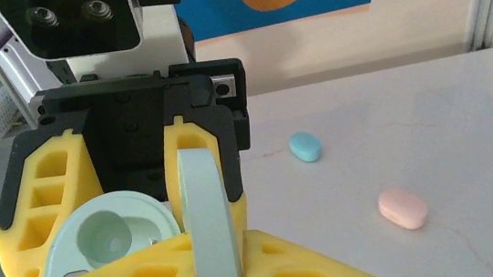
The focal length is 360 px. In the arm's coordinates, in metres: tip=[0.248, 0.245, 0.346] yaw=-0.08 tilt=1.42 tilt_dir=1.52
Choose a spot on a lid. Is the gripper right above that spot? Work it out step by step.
Lid: pixel (210, 238)
Going straight down, the gripper lands at: (230, 246)
Offset right in the picture: about 0.001 m
Offset up in the picture: about -0.015 m (as if seen from straight overhead; perspective puts the point's pixel above the landing spot)
Picture right, in the arm's axes = (cos(yaw), sin(yaw)) = (cos(-0.08), sin(-0.08)) = (0.997, -0.080)
Picture up, in the arm's axes = (-sin(yaw), cos(yaw)) = (0.080, 0.997)
Move = offset right * picture right + offset up * picture up = 0.001 * (0.997, -0.080) + (-0.015) * (0.080, 0.997) = (0.000, -0.015) m
Target = tip + move = (0.248, 0.245) + (0.000, -0.015) = (0.248, 0.230) m
Length of the move = sqrt(0.000^2 + (-0.015)^2) = 0.015 m
Lined up (within 0.02 m)? 0.015 < 0.02, so yes
